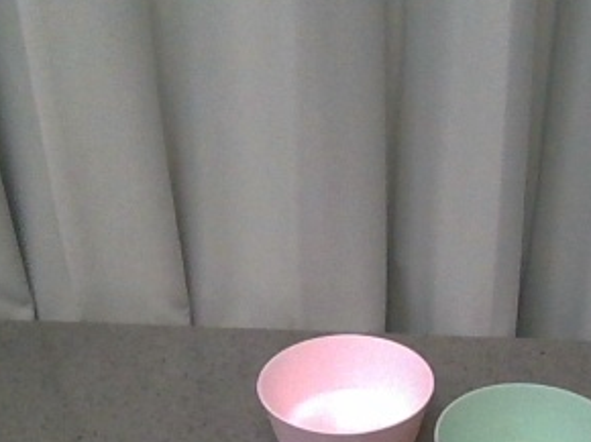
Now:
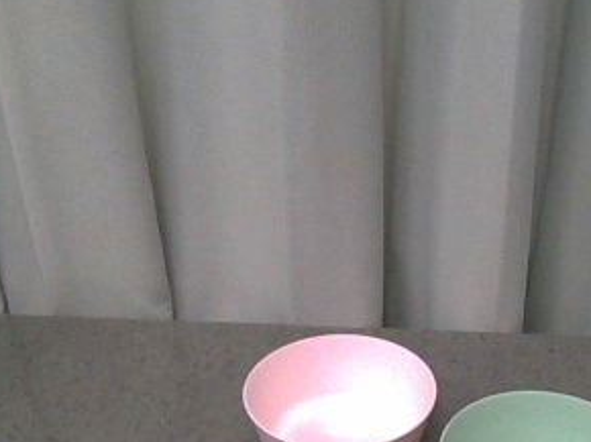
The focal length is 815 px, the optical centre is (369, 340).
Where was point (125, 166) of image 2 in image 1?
[149, 181]
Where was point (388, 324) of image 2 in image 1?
[390, 330]
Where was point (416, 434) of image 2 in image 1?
[415, 422]
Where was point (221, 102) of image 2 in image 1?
[238, 124]
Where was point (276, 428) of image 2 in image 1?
[288, 415]
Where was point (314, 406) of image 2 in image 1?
[323, 397]
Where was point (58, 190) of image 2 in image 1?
[88, 203]
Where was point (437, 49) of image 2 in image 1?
[434, 75]
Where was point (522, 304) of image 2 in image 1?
[515, 310]
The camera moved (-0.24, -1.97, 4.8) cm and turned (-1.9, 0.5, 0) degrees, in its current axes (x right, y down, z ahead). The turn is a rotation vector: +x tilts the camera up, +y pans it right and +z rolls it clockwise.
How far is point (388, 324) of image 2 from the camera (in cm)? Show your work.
Same point in image 1: (390, 330)
Lens distortion: small
Without the rotation = (390, 330) rotated by (1.9, -0.5, 0) degrees = (383, 303)
Parallax in y = 303 - 324 = -21 px
Pixels from centre = 303 - 340 = -37 px
Depth = (focal length · move down - pixels from centre · move ahead) / parallax = (815 · (-1.97) - (-37) · 4.8) / (-21) = (-1605.55 - (-177.6)) / (-21) = -1427.95 / (-21) = 68.0 cm
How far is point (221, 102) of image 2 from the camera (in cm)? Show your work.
Same point in image 1: (238, 124)
Lens distortion: small
Without the rotation = (238, 124) rotated by (1.9, -0.5, 0) degrees = (229, 94)
Parallax in x = 229 - 221 = 8 px, too small to triangulate
Depth by eye ≈ 54.8 cm
